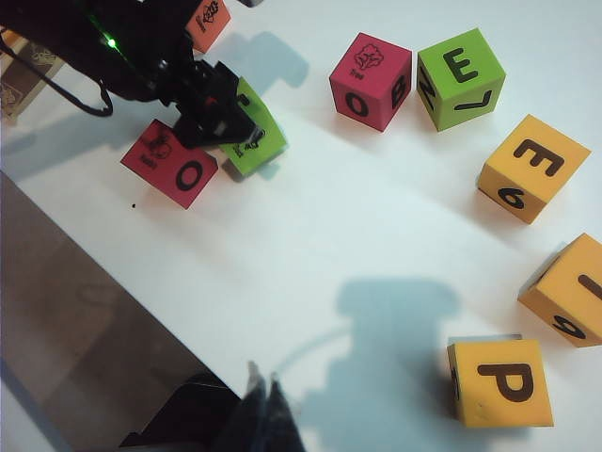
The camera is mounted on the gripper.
Q1. Measured horizontally, which side edge of the photo is a longer distance from the yellow cube seen at (536, 160): left or right?
A1. Left.

Q2. Which gripper side, right or left, should face the lime-green block seen at (461, 72) for a sideways push, as the camera sees it?
A2. Right.

Q3. Seen from the camera, to align the gripper with the red block seen at (371, 80), should I move the red block seen at (371, 80) left or right?
A3. Left.

Q4. To hold on to the yellow cube seen at (536, 160) for as long as possible while panning, which way should the camera go, left or right?
A4. Right.

